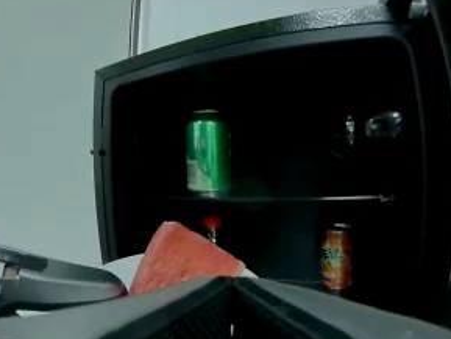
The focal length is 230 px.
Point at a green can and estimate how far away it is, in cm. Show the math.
Pixel: (208, 141)
Edges: (206, 109), (209, 192)
Span in pixels = sqrt((209 - 206)^2 + (192 - 109)^2) = 83 px
Real span ≈ 10.9 cm
Depth = focal length * real span / span in pixels = 230 * 10.9 / 83 = 30.2 cm
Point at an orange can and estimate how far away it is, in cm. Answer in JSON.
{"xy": [336, 244], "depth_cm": 37.7}
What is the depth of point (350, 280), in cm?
37.0
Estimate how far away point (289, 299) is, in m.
0.081
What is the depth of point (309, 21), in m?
0.183
